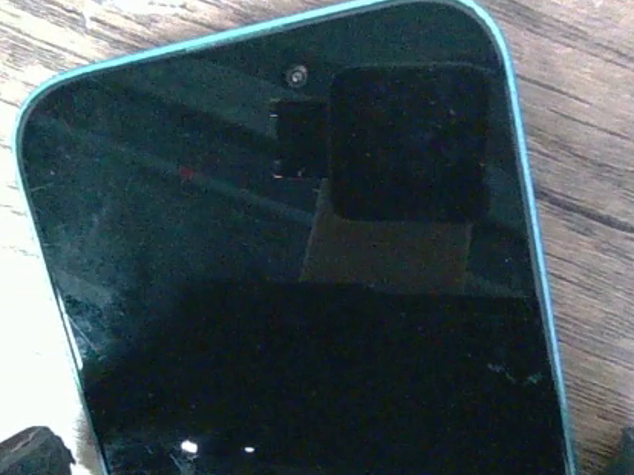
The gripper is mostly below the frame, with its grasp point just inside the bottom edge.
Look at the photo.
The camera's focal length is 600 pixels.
Please report the left/right offset of the phone at x=284, y=212 from the gripper. Report lengths in centimetres. Count left as positive.
+0.9

How far ahead of the fingertips is the phone at x=284, y=212, measured along the gripper's pointing direction? Report lengths in centimetres.
1.2

